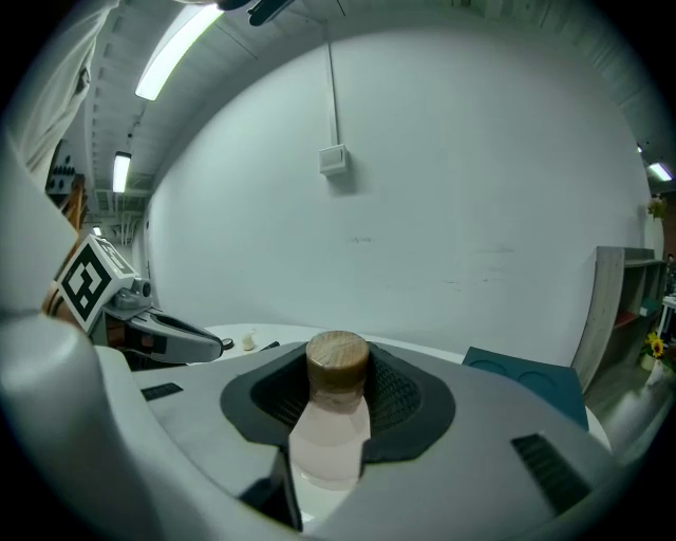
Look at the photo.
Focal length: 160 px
[request] What's the depth of point column 254, row 210 in this frame? Reply in plain English.
[reply] The distance from the camera to point column 254, row 210 is 63.8 cm.
[request] Could you estimate how far point column 390, row 285 is from the camera? Reply in plain English.
[reply] The estimated depth of point column 390, row 285 from the camera is 47.0 cm.
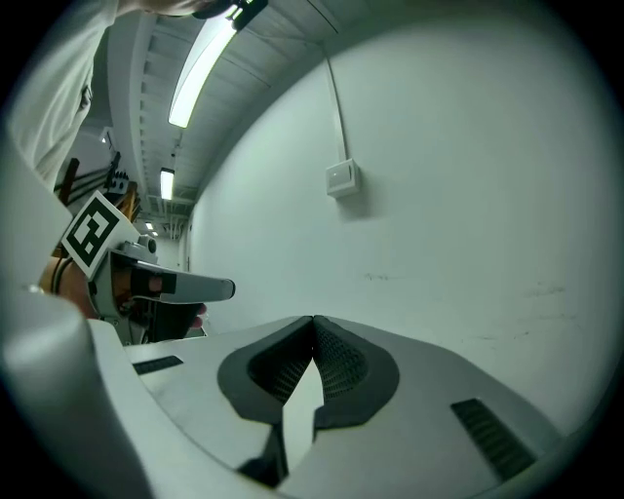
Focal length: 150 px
[request] What's the depth of point column 295, row 124 in this frame? Reply in plain English.
[reply] The distance from the camera to point column 295, row 124 is 58.1 cm.
[request] Could you estimate how far point column 386, row 323 is from the camera? Reply in plain English.
[reply] The estimated depth of point column 386, row 323 from the camera is 31.7 cm.
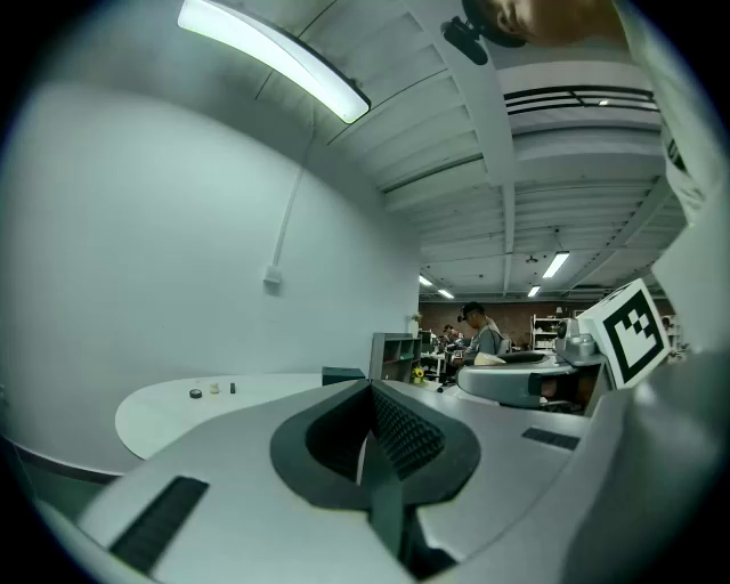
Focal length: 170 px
[request] What's the depth of point column 398, row 244 in this frame? Reply in plain English.
[reply] The distance from the camera to point column 398, row 244 is 206.0 cm.
[request] Could you estimate how far point column 395, row 326 is from the camera? Reply in plain English.
[reply] The estimated depth of point column 395, row 326 from the camera is 192.8 cm.
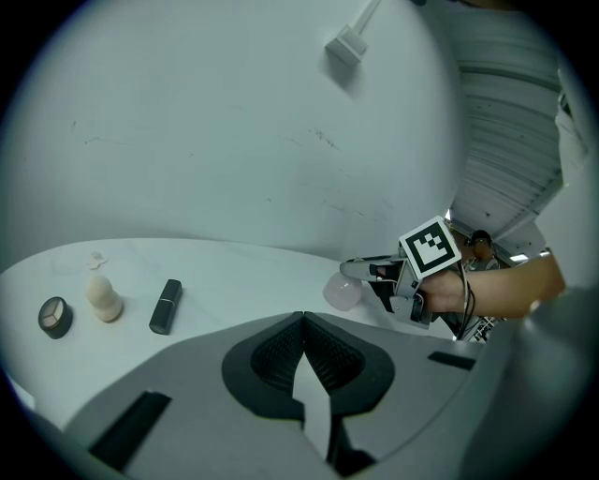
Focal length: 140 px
[request] What's the depth of point column 237, row 161 in this frame? Reply in plain English.
[reply] The distance from the camera to point column 237, row 161 is 24.9 cm.
[request] Could you estimate how far point column 243, row 231 is from the camera? Reply in plain English.
[reply] The estimated depth of point column 243, row 231 from the camera is 33.3 cm.
